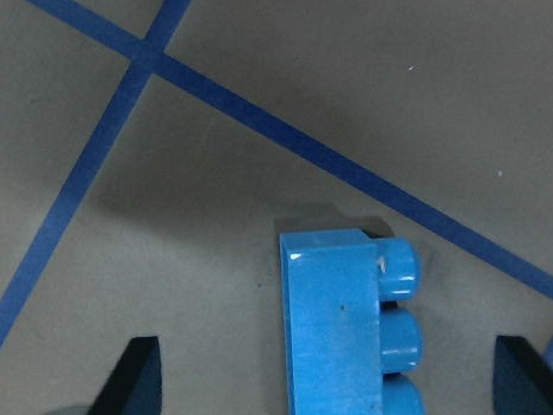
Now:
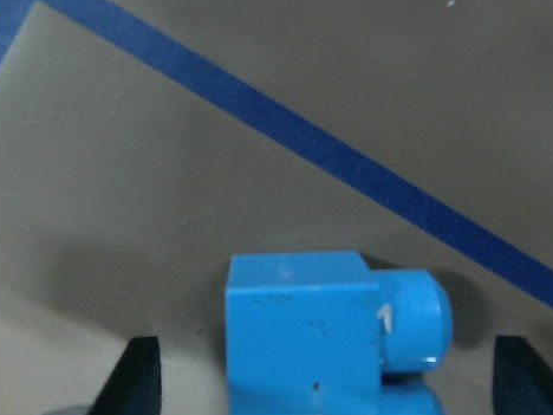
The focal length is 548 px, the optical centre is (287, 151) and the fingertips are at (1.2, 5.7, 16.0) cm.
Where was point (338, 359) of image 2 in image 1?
[355, 290]
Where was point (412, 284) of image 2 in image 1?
[397, 245]
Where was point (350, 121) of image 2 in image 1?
[351, 145]
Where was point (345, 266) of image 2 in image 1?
[354, 236]
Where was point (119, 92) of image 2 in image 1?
[205, 131]
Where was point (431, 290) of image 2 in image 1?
[408, 249]
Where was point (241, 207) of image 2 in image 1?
[284, 202]
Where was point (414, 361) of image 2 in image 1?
[399, 291]
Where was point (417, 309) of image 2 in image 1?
[400, 260]
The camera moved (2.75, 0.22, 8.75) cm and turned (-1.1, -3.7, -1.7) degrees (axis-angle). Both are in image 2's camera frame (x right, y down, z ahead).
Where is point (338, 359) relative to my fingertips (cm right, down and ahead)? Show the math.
Same point in image 1: (355, 290)
Lens distortion: small
Corrected for the turn = (355, 290) rotated by (1.1, 3.7, 1.7) degrees = (387, 283)
Disparity in y = 283 − 359 = -76 px
Pixels from centre = 283 − 151 = 132 px
Depth = (focal length × move down − pixels from centre × move ahead) / disparity = (548 × 0.22 − 132 × 8.75) / (-76) = (120.56 − 1155) / (-76) = -1034.44 / (-76) = 13.6 cm
Right of the camera = (x − centre x) × depth / focal length = (338 − 287) × 13.6 / 548 = 1.3 cm
Down from the camera = (y − centre y) × depth / focal length = (359 − 151) × 13.6 / 548 = 5.2 cm
Offset = (right, down, depth) − fingertips = (1.3, 5.2, 13.6) − (1.2, 5.7, 16.0) = (0.1, -0.5, -2.4) cm
Is that point where the fingertips would close? yes
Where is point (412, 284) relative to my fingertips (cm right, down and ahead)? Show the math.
Same point in image 1: (397, 245)
Lens distortion: small
Corrected for the turn = (397, 245) rotated by (1.1, 3.7, 1.7) degrees = (431, 239)
Disparity in y = 239 − 284 = -45 px
Pixels from centre = 239 − 151 = 88 px
Depth = (focal length × move down − pixels from centre × move ahead) / disparity = (548 × 0.22 − 88 × 8.75) / (-45) = (120.56 − 770) / (-45) = -649.44 / (-45) = 14.4 cm
Right of the camera = (x − centre x) × depth / focal length = (412 − 287) × 14.4 / 548 = 3.3 cm
Down from the camera = (y − centre y) × depth / focal length = (284 − 151) × 14.4 / 548 = 3.5 cm
Offset = (right, down, depth) − fingertips = (3.3, 3.5, 14.4) − (1.2, 5.7, 16.0) = (2.1, -2.2, -1.6) cm
Is that point where the fingertips would close? no
